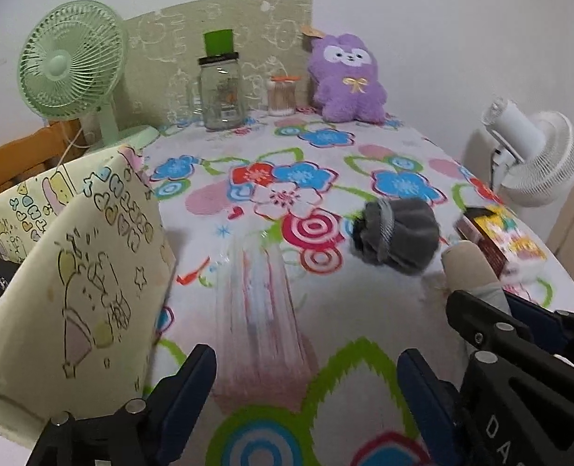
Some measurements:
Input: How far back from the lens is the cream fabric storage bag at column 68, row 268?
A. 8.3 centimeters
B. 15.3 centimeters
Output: A
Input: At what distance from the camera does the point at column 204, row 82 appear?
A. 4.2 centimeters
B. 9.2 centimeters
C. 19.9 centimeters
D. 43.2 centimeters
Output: D
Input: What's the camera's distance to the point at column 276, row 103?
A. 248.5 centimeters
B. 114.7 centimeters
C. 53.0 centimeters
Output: C
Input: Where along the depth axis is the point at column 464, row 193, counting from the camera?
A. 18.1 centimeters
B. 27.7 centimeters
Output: B
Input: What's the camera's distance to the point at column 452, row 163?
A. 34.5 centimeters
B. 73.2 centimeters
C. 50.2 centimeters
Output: A
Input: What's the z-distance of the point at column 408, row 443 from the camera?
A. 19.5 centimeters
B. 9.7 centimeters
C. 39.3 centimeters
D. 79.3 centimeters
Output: B
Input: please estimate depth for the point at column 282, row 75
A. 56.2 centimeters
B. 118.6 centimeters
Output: A
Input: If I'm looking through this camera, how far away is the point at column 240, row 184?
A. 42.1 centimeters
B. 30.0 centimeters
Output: B
